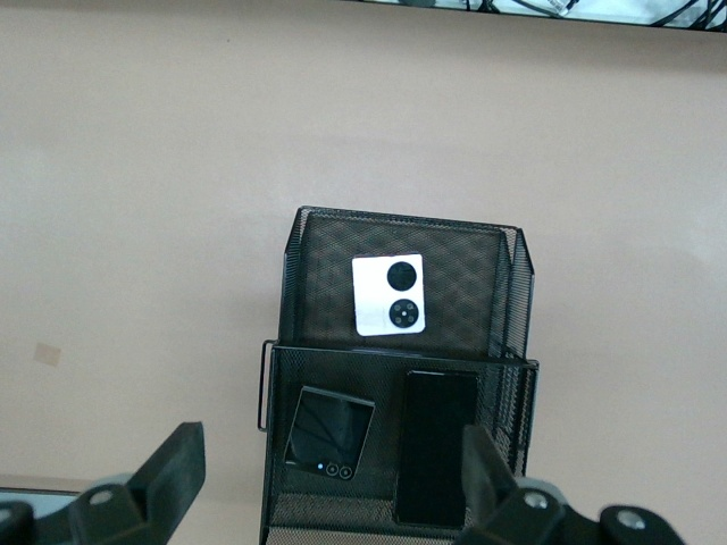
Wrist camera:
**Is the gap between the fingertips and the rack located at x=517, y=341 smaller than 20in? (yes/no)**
yes

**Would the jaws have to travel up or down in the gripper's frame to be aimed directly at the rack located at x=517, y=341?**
down

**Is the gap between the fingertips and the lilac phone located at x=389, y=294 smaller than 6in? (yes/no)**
no

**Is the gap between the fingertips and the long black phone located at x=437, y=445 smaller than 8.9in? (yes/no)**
no

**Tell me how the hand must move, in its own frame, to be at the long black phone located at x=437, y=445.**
right 3.4in, down 5.9in, forward 10.8in

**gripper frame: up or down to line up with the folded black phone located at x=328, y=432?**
down

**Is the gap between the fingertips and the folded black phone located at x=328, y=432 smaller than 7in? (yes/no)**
no

